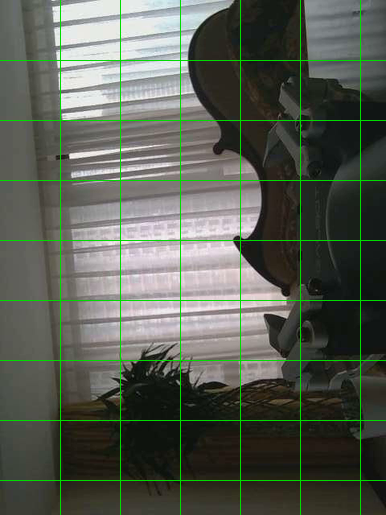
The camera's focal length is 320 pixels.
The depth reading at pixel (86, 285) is 249 centimetres.
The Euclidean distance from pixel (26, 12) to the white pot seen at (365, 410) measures 358 centimetres.
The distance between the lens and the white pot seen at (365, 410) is 155 centimetres.
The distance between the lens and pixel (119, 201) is 246 centimetres.
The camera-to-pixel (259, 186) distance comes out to 237 centimetres.
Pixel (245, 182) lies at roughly 240 centimetres from the camera.
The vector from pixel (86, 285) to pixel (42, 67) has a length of 177 centimetres.
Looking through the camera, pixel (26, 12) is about 248 centimetres away.
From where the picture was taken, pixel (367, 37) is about 41 centimetres away.
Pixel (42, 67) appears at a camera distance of 249 centimetres.
